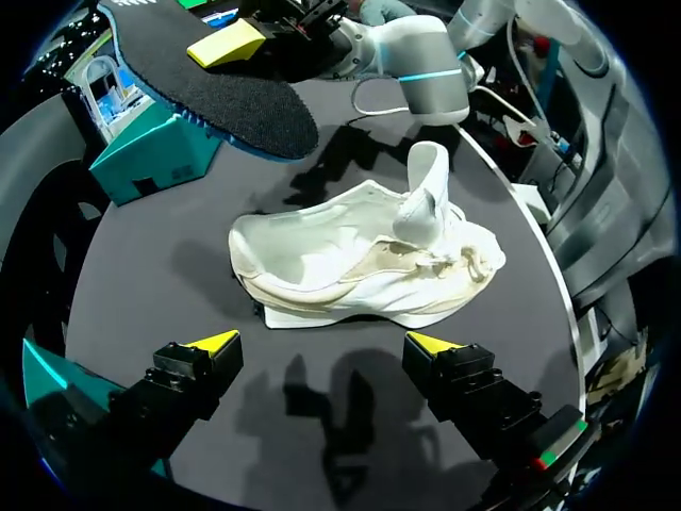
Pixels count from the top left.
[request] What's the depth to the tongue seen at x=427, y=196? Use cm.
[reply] Somewhere near 11.4 cm.
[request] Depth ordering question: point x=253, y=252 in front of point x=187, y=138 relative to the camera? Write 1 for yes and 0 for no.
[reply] 1
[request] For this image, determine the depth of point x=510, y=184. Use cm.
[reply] The depth is 36.6 cm.
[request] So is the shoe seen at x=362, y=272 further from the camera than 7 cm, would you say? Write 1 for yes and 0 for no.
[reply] 1
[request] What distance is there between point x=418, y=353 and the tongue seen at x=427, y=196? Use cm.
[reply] Roughly 8.2 cm in a straight line.
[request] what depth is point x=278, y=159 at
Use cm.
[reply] 9.5 cm or so.
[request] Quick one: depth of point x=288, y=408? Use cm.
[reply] Point x=288, y=408 sits about 18.5 cm away.
